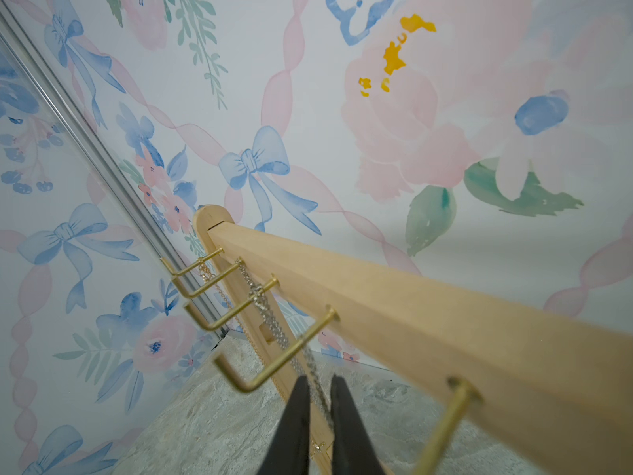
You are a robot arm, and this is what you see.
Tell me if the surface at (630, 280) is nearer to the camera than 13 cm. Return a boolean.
false
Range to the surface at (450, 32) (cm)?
approx. 20.2 cm
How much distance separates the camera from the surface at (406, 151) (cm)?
approx. 26.5 cm
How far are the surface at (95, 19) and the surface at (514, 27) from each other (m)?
approx. 0.538 m
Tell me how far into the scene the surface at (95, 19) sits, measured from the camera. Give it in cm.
approx. 40.1 cm
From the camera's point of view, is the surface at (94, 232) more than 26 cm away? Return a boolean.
true
